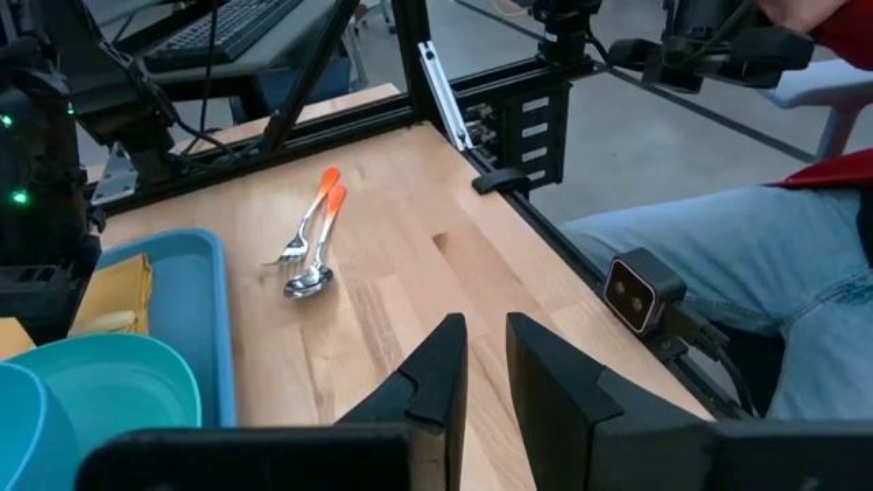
Does the metal spoon near [310, 281] lie on the left-hand or right-hand side of the gripper? Reply in plain English.
Answer: To grasp the metal spoon near [310, 281], the jaws have to slide left.
How far off is the metal spoon near [310, 281] from whoever took this picture? Reply in plain English.
Answer: The photo places the metal spoon near [310, 281] at a depth of 392 mm.
